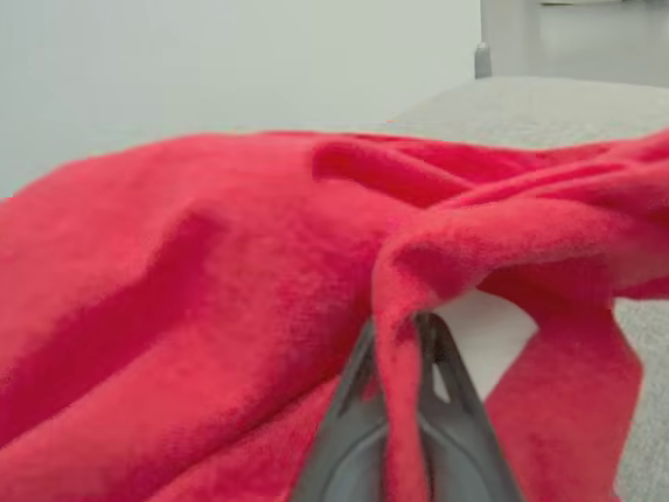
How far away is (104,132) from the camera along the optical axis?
612 mm

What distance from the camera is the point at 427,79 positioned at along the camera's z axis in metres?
0.96

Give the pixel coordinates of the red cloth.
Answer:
(107, 412)

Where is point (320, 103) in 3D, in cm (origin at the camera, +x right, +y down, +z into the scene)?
(-1.7, -20.3, 81.1)

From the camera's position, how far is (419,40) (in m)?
0.92

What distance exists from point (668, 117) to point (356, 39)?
1.613 feet

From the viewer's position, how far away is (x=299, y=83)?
774 mm

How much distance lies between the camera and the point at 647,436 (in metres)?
0.20

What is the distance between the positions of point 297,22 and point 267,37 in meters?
0.05

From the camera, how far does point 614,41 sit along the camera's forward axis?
1.79m

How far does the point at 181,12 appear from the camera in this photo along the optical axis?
25.02 inches

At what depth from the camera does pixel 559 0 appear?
6.785 ft

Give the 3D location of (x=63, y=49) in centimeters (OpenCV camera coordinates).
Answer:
(-25.0, -18.7, 56.5)
